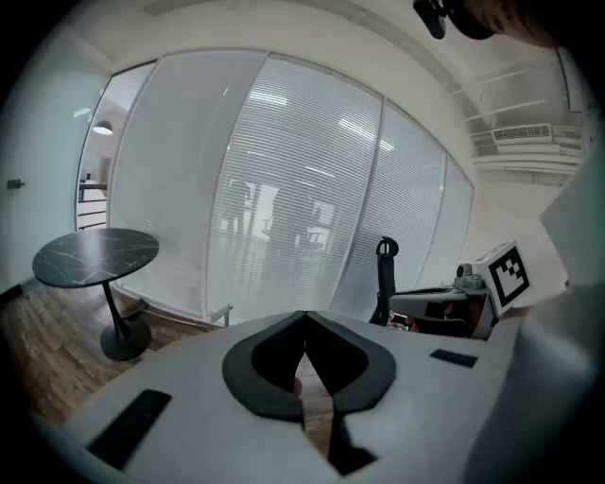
deeper of the spot at (313, 188) and the spot at (352, 309):
The spot at (352, 309)
the spot at (318, 289) distance from lens:
119.1 centimetres
measured depth of the spot at (315, 292):
119.1 centimetres
the spot at (371, 165) distance from viewpoint:
103.7 centimetres
